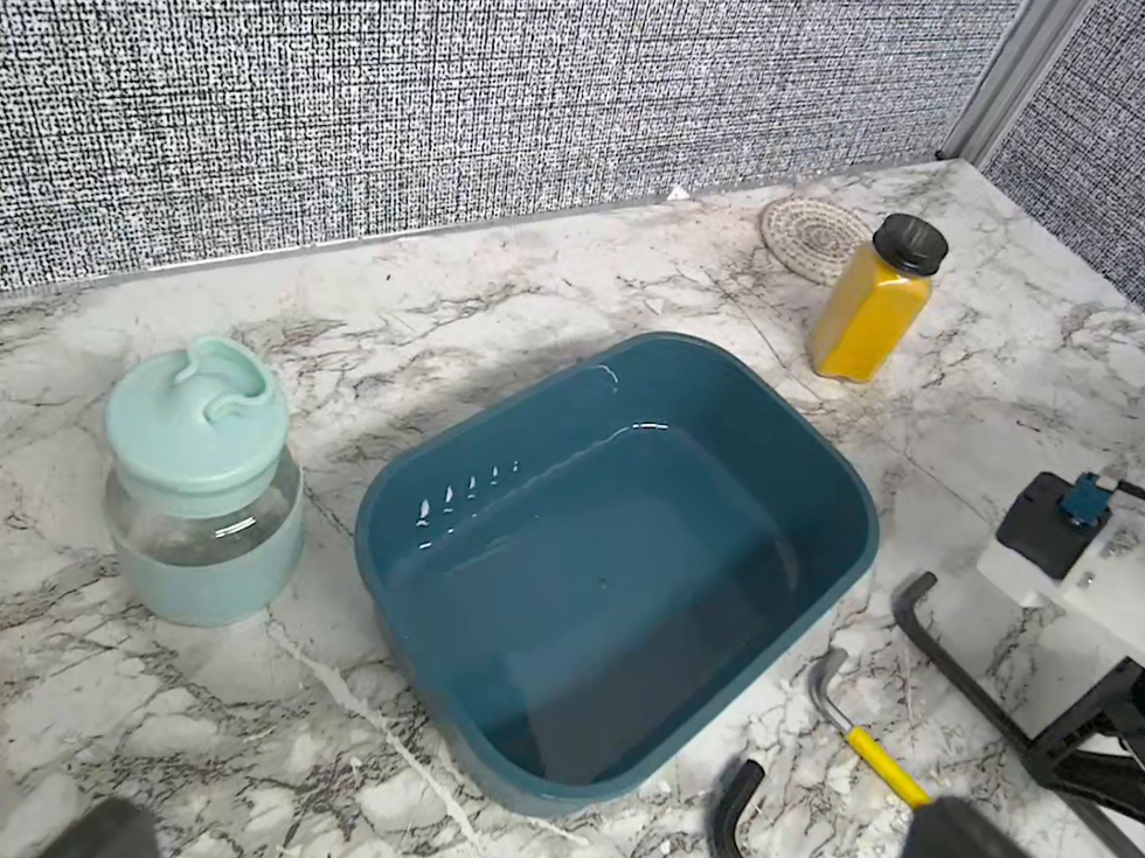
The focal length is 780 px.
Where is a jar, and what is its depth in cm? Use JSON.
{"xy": [206, 481], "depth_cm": 28.7}
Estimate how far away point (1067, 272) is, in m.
0.687
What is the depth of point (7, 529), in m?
0.361
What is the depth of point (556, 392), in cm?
40.7
